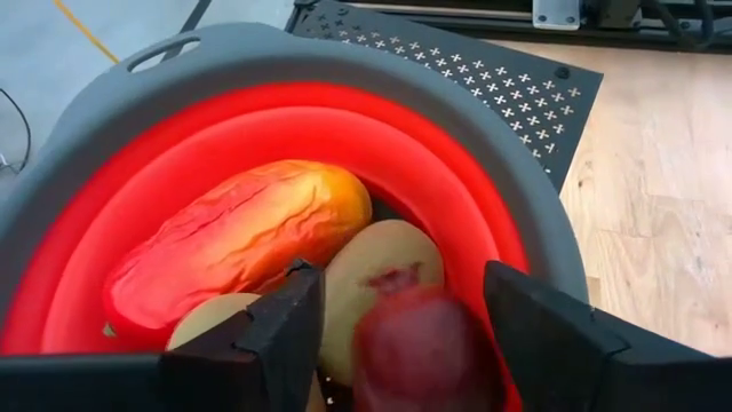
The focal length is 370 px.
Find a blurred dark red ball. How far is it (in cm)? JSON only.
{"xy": [423, 350], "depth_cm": 9.2}
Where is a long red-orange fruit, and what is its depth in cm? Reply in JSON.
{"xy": [239, 247], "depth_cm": 14.2}
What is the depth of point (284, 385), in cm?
7.1
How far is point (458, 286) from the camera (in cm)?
14.6
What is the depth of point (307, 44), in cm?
15.6
